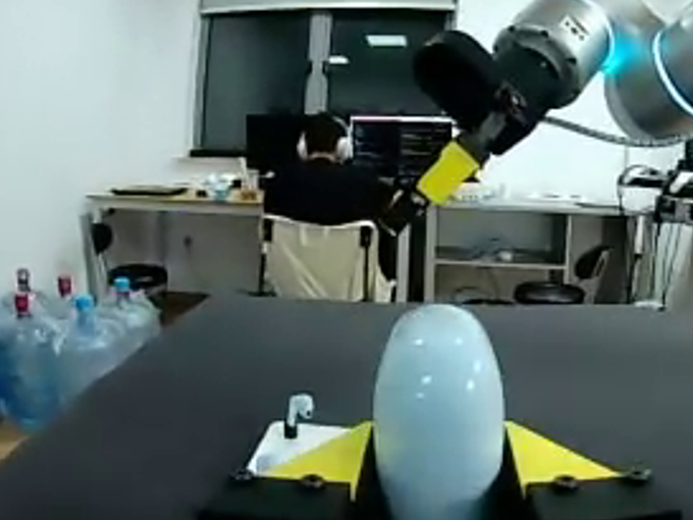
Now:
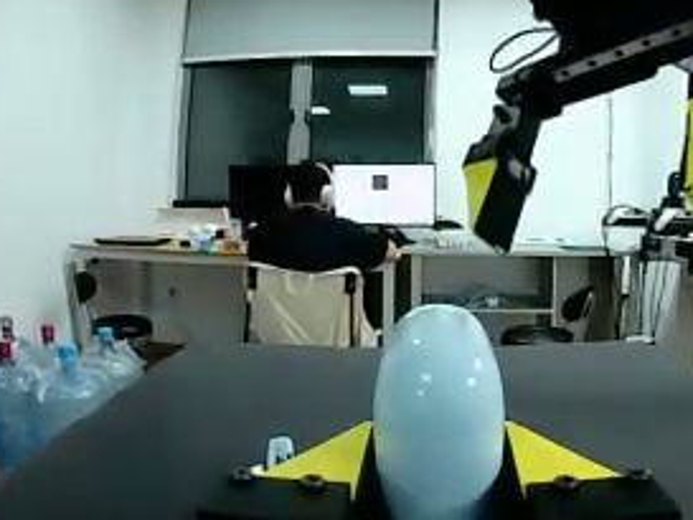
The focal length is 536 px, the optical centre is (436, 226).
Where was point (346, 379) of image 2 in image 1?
[357, 339]
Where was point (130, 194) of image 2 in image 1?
[147, 143]
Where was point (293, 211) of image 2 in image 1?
[307, 162]
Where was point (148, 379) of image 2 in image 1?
[162, 335]
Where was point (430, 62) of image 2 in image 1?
[449, 15]
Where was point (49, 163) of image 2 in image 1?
[66, 116]
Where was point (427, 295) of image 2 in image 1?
[442, 249]
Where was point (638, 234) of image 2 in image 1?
[653, 195]
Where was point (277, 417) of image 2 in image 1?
[290, 379]
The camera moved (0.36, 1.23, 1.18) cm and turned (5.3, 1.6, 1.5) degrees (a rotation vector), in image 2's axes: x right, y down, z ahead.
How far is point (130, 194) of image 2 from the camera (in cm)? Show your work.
Match in image 1: (147, 143)
Lens distortion: too large to triangulate
Depth by eye ~ 289.8 cm
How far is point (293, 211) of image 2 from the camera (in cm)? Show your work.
Match in image 1: (307, 162)
Lens distortion: small
Without the rotation = (307, 162) rotated by (-5.3, -1.6, -1.5) degrees = (291, 215)
Parallax in y = 215 - 211 = 4 px, too small to triangulate
Depth by eye ~ 201.2 cm
